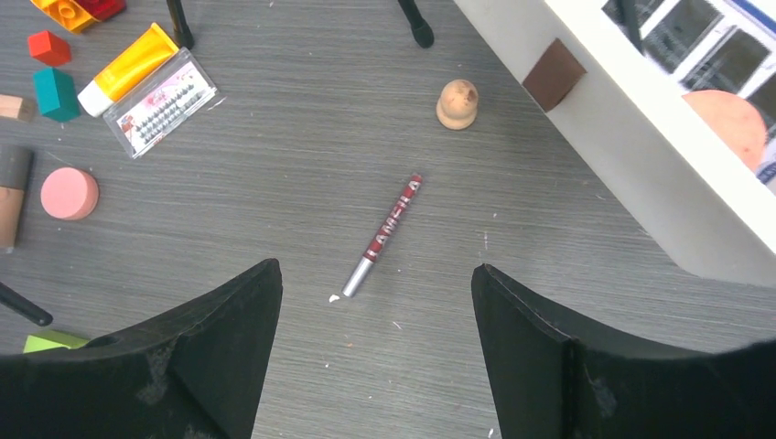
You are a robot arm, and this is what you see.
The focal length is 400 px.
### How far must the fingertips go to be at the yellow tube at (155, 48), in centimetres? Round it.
42 cm

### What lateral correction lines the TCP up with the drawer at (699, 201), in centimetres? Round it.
Right 13 cm

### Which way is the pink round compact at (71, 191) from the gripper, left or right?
Left

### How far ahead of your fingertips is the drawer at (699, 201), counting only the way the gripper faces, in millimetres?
26 mm

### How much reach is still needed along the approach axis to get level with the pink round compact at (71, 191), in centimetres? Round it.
21 cm

